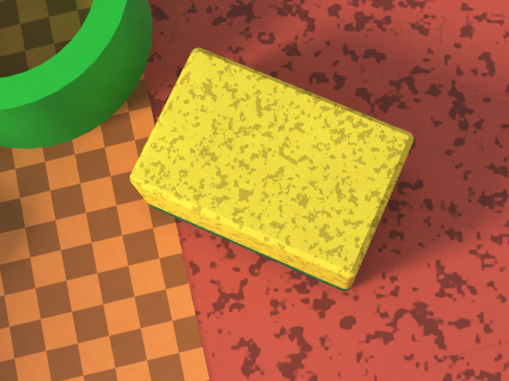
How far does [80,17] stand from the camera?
37.1 cm

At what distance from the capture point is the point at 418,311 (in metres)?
0.334

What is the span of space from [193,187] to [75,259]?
69 mm

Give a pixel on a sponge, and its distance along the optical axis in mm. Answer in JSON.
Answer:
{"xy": [271, 167], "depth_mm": 308}

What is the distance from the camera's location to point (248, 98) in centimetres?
31.4

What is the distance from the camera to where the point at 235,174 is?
308 millimetres

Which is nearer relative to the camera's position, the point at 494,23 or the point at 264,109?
the point at 264,109

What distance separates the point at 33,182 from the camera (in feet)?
1.164

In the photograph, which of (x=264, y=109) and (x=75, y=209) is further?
(x=75, y=209)

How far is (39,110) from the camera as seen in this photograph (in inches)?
12.61

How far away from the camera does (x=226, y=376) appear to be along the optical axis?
1.090 ft

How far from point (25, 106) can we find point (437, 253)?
0.164m

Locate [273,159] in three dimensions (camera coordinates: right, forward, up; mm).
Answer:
(7, 308, 11)

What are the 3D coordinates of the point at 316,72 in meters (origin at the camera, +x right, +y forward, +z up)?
(0.025, 0.359, 0.049)

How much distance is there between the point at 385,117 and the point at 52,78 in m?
0.132

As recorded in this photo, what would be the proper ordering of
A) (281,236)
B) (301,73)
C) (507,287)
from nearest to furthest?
(281,236) < (507,287) < (301,73)

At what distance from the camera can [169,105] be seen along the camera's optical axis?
316mm

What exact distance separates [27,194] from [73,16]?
0.079 m
